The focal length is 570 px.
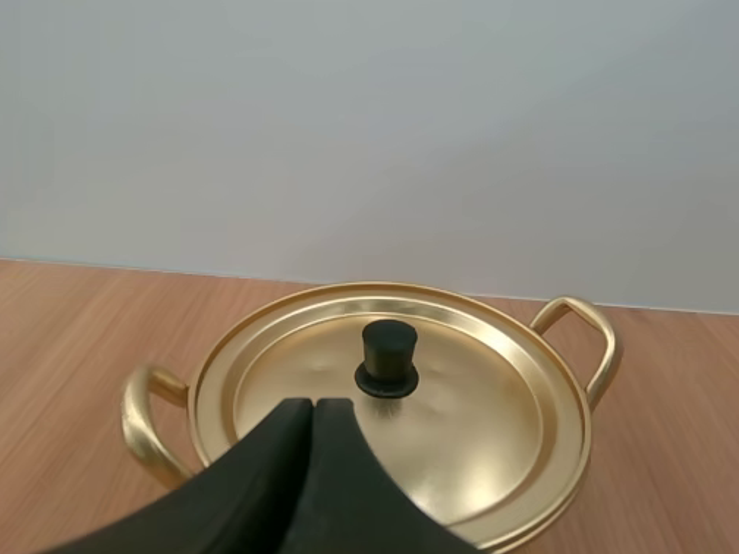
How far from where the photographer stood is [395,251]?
1.411ft

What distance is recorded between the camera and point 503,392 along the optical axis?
0.760ft

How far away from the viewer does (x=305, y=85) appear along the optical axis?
369 millimetres

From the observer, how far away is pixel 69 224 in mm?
436

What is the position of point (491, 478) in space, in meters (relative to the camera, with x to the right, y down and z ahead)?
(0.041, 0.067, 0.189)

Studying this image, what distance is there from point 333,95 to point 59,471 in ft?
0.871

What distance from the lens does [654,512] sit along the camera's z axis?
27.6 cm

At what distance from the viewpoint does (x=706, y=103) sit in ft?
1.181

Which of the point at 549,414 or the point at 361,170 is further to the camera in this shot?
the point at 361,170

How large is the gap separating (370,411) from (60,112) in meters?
0.321

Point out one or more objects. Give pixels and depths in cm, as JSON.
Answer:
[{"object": "knob", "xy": [387, 356], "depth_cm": 20.9}, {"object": "pot", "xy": [135, 415], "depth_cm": 18.5}]

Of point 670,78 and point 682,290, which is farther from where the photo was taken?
point 682,290

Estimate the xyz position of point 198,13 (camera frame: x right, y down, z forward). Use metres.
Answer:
(-0.105, -0.162, 0.350)

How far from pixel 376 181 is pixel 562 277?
16.1cm

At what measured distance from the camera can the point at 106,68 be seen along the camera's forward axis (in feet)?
1.218

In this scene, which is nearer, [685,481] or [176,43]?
[685,481]

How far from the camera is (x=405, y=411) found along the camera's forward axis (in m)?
0.210

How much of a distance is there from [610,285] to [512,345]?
214mm
